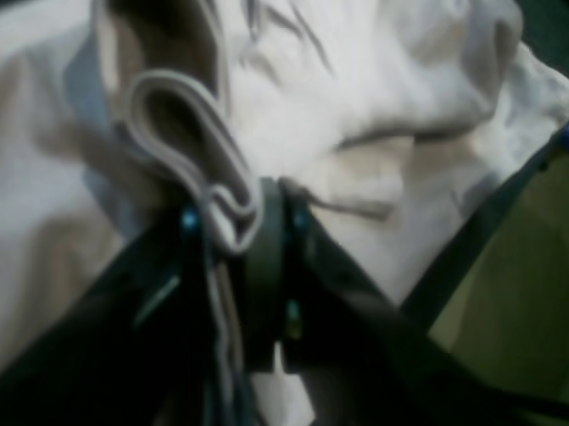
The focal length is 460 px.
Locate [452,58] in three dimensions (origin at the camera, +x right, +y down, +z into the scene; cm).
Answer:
(8.8, -8.3, 25.9)

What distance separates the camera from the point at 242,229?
96 mm

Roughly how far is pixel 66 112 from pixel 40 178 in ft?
0.071

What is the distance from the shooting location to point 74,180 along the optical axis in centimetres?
13.3

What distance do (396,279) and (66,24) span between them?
0.180 m

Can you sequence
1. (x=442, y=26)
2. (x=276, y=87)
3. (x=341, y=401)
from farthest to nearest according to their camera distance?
(x=442, y=26) > (x=276, y=87) > (x=341, y=401)

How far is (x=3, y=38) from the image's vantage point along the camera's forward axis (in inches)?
5.15

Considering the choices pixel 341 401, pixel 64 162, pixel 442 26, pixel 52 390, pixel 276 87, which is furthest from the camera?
pixel 442 26

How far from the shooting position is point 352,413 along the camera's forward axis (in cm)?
7.5

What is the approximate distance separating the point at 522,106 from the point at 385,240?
0.164m

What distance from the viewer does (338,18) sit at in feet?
0.695

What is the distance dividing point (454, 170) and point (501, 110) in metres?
0.074

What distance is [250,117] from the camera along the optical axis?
0.177 m

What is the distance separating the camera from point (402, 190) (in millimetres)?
238

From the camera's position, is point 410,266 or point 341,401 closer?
point 341,401

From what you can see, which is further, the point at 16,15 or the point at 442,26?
the point at 442,26

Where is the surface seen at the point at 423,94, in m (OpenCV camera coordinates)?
(0.069, -0.059, 0.242)

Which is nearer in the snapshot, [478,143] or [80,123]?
[80,123]

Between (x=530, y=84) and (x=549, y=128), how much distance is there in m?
0.036

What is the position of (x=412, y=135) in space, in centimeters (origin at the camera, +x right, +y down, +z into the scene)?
(6.5, -4.0, 24.8)

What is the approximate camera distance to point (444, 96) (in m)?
0.252

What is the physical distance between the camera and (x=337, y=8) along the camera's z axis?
212mm

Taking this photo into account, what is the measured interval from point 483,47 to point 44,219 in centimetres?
24.3
